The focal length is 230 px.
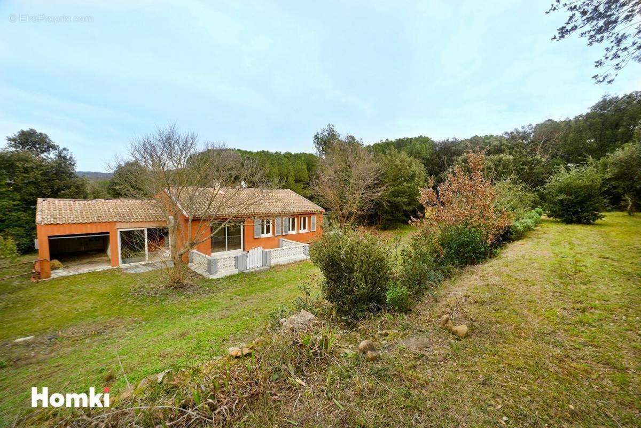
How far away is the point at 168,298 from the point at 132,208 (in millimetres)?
8246

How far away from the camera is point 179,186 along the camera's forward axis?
10.4m

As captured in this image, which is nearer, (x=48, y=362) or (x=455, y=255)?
(x=48, y=362)

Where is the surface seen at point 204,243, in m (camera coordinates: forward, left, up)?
(13.70, 6.83, -1.74)

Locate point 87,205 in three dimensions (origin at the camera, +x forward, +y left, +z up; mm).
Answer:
(13328, 13337, 474)

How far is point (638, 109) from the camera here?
19.9 feet

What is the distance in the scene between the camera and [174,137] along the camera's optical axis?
10.3 meters

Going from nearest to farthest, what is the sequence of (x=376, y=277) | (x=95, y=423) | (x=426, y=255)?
(x=95, y=423) < (x=376, y=277) < (x=426, y=255)

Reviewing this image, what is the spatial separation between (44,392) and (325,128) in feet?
112

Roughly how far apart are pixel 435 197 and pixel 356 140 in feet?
74.8

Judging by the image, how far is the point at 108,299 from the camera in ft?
28.9

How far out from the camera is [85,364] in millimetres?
4777

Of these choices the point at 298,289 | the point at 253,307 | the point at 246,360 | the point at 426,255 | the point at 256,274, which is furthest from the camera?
the point at 256,274

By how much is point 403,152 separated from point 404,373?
83.0ft

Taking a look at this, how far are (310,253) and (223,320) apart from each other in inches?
138

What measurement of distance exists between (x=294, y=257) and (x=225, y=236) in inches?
188

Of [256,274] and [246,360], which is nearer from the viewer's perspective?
[246,360]

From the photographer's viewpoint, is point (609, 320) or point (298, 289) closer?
point (609, 320)

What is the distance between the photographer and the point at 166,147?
10.0m

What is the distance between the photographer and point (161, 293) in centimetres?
953

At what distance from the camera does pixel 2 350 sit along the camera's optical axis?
18.3 feet

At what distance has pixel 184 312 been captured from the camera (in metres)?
7.95

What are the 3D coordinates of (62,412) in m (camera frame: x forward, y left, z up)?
(2.45, 2.71, -2.09)
